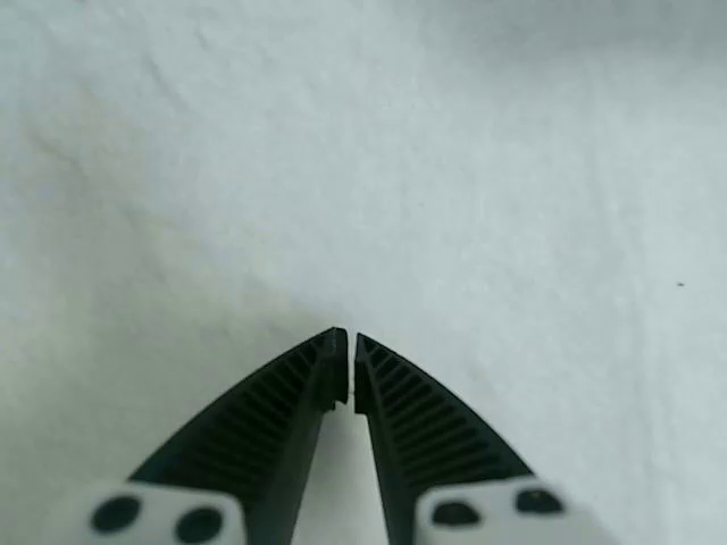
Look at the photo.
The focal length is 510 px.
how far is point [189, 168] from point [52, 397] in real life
7.3 centimetres
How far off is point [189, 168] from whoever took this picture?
14.4 centimetres
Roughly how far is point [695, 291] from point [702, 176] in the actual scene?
3.0 centimetres
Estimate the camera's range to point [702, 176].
13.2 centimetres
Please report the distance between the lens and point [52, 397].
14.1 centimetres
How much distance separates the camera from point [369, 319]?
13.6 centimetres
